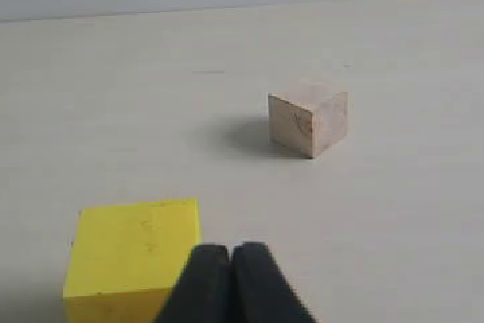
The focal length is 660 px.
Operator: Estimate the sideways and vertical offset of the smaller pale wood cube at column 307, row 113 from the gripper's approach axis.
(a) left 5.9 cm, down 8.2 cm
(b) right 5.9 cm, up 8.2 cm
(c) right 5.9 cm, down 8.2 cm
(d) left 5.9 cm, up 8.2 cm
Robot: c
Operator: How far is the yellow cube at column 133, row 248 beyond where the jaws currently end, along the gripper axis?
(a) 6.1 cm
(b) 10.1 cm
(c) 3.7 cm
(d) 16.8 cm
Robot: d
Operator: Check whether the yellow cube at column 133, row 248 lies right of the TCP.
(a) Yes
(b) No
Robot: b
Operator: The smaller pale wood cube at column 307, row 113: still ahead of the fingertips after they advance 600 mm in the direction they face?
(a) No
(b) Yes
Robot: a
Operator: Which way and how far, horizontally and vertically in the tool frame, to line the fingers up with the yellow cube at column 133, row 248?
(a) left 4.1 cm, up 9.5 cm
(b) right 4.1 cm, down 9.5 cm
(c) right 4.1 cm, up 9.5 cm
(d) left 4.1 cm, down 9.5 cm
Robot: d
